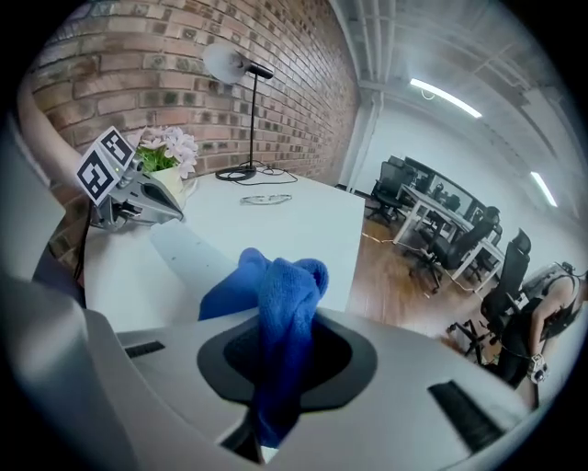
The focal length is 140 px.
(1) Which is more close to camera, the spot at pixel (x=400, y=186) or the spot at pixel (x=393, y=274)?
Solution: spot at pixel (x=393, y=274)
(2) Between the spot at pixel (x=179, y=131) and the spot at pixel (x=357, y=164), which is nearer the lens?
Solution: spot at pixel (x=179, y=131)
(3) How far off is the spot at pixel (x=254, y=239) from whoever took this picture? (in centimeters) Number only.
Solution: 24
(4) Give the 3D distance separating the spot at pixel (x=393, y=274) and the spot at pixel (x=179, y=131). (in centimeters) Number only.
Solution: 192
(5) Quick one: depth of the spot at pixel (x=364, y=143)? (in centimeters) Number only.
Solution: 267
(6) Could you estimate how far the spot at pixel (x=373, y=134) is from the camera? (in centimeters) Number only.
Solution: 251
